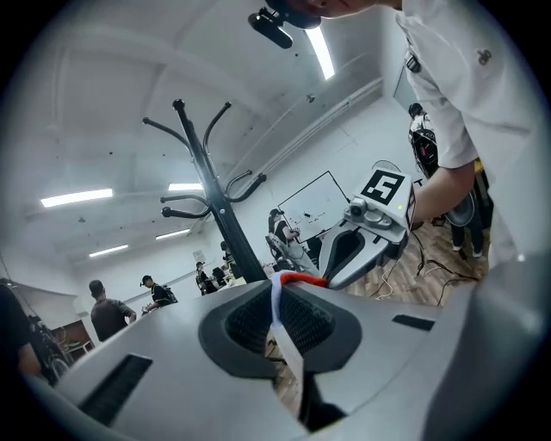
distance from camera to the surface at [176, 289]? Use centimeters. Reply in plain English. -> Along the camera's viewing axis, the surface at [176, 289] is 392.4cm out.
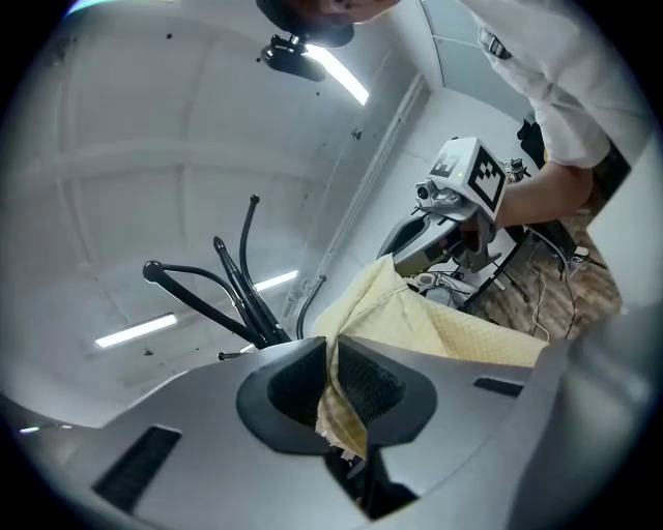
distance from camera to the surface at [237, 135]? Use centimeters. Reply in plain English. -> Along the camera's viewing axis, the surface at [237, 135] is 157.4cm out.
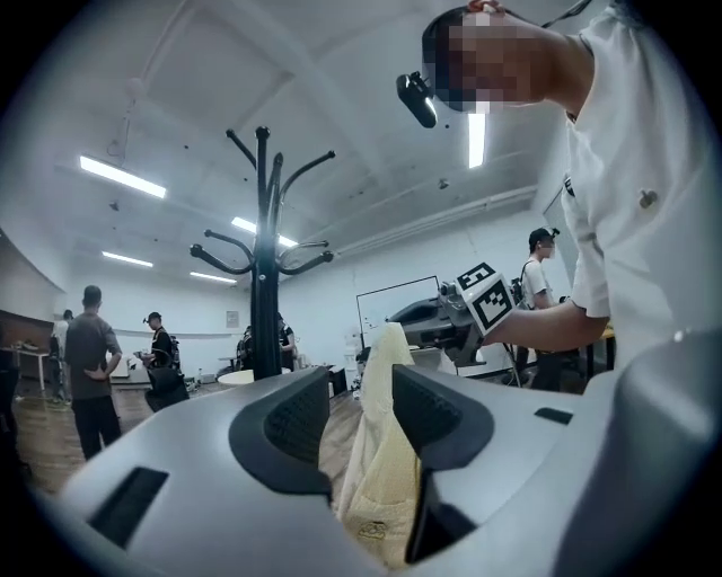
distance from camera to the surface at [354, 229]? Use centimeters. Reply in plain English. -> Along the camera's viewing axis, the surface at [354, 229] is 376.5cm out.
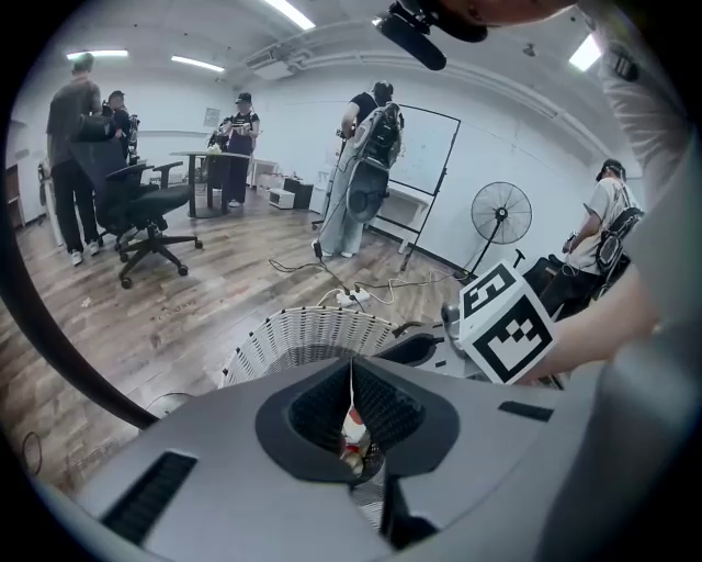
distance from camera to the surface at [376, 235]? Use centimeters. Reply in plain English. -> Along the camera's viewing axis, the surface at [376, 235] is 266.6cm out.
